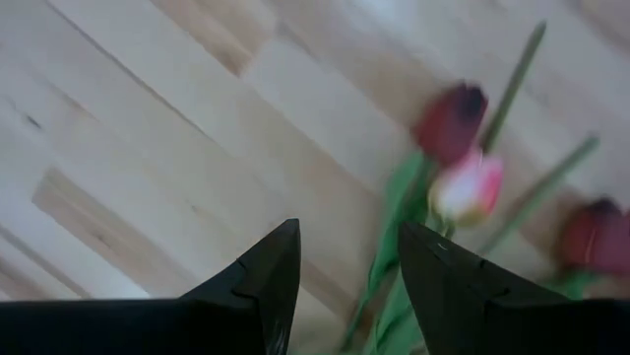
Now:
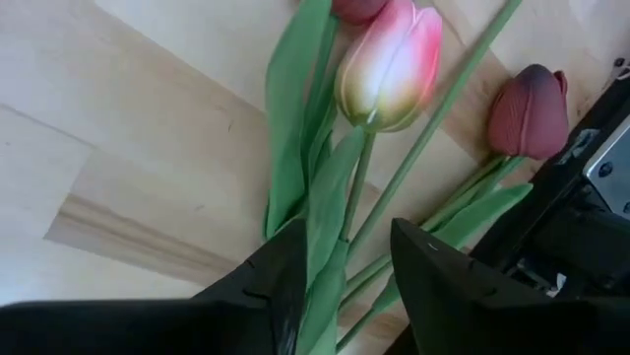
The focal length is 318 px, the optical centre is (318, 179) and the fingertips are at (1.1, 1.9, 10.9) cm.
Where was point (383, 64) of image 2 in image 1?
[455, 188]
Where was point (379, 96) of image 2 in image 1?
[452, 204]
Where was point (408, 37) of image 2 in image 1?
[474, 175]
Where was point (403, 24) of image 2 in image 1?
[469, 165]
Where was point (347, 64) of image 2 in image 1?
[433, 183]
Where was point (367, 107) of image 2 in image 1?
[440, 211]
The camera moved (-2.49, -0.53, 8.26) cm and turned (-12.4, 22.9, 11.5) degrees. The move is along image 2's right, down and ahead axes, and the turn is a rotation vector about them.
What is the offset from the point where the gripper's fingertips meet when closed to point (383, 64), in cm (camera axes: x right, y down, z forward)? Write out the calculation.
Match in image 1: (455, 188)
Lens distortion: small
With the camera's turn undone = (455, 188) rotated by (12.4, -22.9, -11.5) degrees = (314, 106)
Parallax in x = 314 − 383 = -69 px
Pixels from centre = 314 − 318 = -4 px
Depth = (focal length × move right − pixels from centre × move ahead) / parallax = (318 × (-2.49) − (-4) × 8.26) / (-69) = (-791.82 − (-33.04)) / (-69) = -758.78 / (-69) = 11.0 cm
Right of the camera = (x − centre x) × depth / focal length = (383 − 318) × 11.0 / 318 = 2.2 cm
Down from the camera = (y − centre y) × depth / focal length = (64 − 179) × 11.0 / 318 = -4.0 cm
Offset = (right, down, depth) − fingertips = (2.2, -4.0, 11.0) − (1.1, 1.9, 10.9) = (1.1, -5.9, 0.1) cm
If I closed now, would that point be between the fingertips? no
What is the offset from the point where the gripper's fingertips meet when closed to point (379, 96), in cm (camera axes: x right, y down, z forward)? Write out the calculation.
Match in image 1: (452, 204)
Lens distortion: small
With the camera's turn undone = (452, 204) rotated by (12.4, -22.9, -11.5) degrees = (314, 122)
Parallax in x = 314 − 379 = -65 px
Pixels from centre = 314 − 318 = -4 px
Depth = (focal length × move right − pixels from centre × move ahead) / parallax = (318 × (-2.49) − (-4) × 8.26) / (-65) = (-791.82 − (-33.04)) / (-65) = -758.78 / (-65) = 11.7 cm
Right of the camera = (x − centre x) × depth / focal length = (379 − 318) × 11.7 / 318 = 2.2 cm
Down from the camera = (y − centre y) × depth / focal length = (96 − 179) × 11.7 / 318 = -3.1 cm
Offset = (right, down, depth) − fingertips = (2.2, -3.1, 11.7) − (1.1, 1.9, 10.9) = (1.1, -5.0, 0.8) cm
If I closed now, would that point be between the fingertips? no
